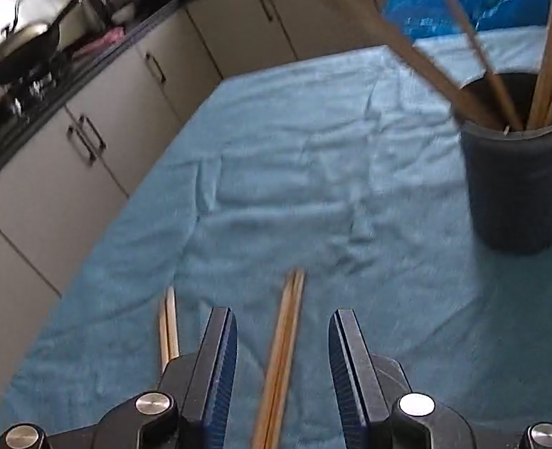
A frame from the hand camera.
<question>does the point at (217,146) exceed 0.41 m in distance from the camera
Answer yes or no.</question>
<answer>yes</answer>
<question>Let me know the depth of the point at (87,208). Use meters.</question>
<answer>roughly 1.169 m</answer>
<question>The point at (74,27) — depth in meters?</question>
<answer>roughly 1.679 m</answer>
